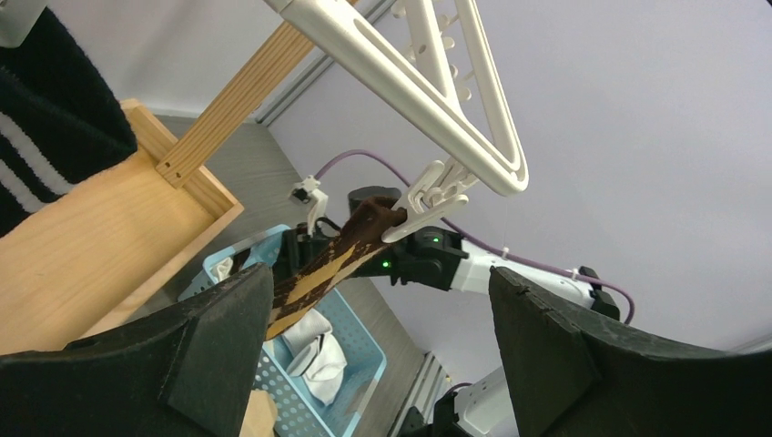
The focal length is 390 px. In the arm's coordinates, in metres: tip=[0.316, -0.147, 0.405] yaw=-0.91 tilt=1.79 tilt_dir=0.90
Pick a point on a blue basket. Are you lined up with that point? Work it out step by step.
Blue basket: at (307, 418)
Going straight down, the gripper lands: below the image
Gap right in the image ~ 0.207 m
Gap up in the image ~ 0.171 m
Image right, in the arm's axes = (cos(yaw), sin(yaw)) = (cos(-0.91), sin(-0.91)) = (0.614, -0.790)
Image up, in the arm's axes = (-sin(yaw), cos(yaw)) = (0.790, 0.614)
Move = gap right * image right + gap up * image up = 0.207 * (0.614, -0.790) + 0.171 * (0.790, 0.614) = (0.262, -0.059) m
Target = tip + move = (0.316, -0.147) + (0.262, -0.059) = (0.578, -0.206) m
Distance to move = sqrt(0.262**2 + (-0.059)**2) = 0.269 m
Lined up (within 0.02 m)? 0.269 >= 0.02, so no
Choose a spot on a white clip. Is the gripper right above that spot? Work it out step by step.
White clip: at (421, 218)
Going straight down, the gripper lands: below the image
Gap right in the image ~ 0.030 m
Gap up in the image ~ 0.069 m
Image right, in the arm's axes = (cos(yaw), sin(yaw)) = (cos(-0.91), sin(-0.91)) = (0.614, -0.790)
Image up, in the arm's axes = (-sin(yaw), cos(yaw)) = (0.790, 0.614)
Move = gap right * image right + gap up * image up = 0.030 * (0.614, -0.790) + 0.069 * (0.790, 0.614) = (0.073, 0.019) m
Target = tip + move = (0.316, -0.147) + (0.073, 0.019) = (0.389, -0.128) m
Distance to move = sqrt(0.073**2 + 0.019**2) = 0.075 m
Lined up (within 0.02 m)? 0.075 >= 0.02, so no
